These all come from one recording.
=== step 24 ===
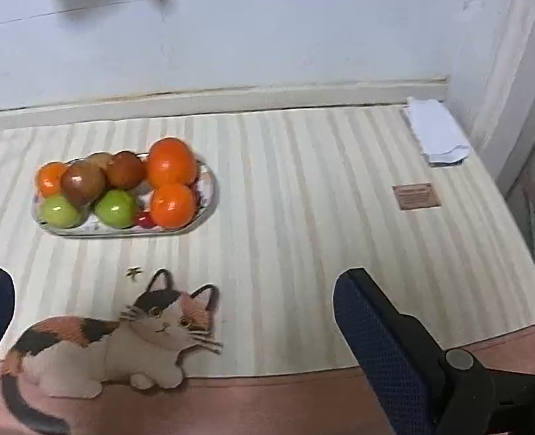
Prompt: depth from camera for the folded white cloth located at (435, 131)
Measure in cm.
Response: about 69 cm

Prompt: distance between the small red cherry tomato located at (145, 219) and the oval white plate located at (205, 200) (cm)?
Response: about 9 cm

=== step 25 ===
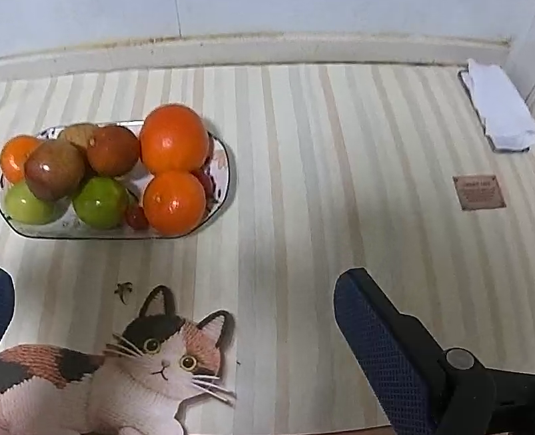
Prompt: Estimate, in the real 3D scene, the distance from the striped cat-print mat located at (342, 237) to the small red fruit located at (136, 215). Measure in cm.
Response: about 22 cm

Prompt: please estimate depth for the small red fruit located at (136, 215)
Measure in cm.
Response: about 40 cm

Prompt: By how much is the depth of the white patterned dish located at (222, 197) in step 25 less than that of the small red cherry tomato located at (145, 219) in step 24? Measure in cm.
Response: 12 cm

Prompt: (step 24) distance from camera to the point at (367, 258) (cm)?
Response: about 56 cm

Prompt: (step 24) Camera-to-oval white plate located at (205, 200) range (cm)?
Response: about 58 cm

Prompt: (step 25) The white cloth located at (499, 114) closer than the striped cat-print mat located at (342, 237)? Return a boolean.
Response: false

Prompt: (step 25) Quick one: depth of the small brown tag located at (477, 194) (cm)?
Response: about 48 cm

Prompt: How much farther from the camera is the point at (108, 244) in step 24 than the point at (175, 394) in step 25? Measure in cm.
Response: 19 cm

